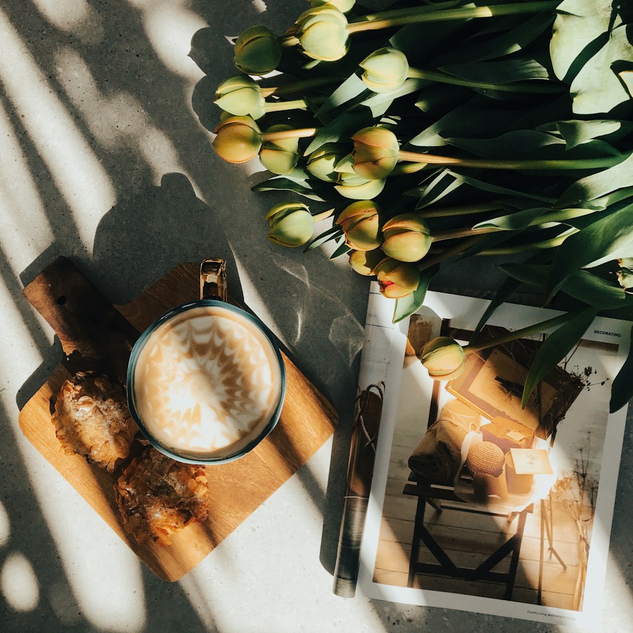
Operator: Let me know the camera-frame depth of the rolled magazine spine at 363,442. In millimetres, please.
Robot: around 754 millimetres
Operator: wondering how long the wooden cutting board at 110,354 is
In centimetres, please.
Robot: around 33 centimetres
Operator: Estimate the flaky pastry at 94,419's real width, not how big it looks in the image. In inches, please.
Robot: around 3 inches
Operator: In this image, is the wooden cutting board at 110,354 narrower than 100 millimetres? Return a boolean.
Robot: false
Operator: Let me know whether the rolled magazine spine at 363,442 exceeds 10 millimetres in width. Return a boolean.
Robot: true
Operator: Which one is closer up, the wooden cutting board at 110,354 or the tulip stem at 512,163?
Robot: the tulip stem
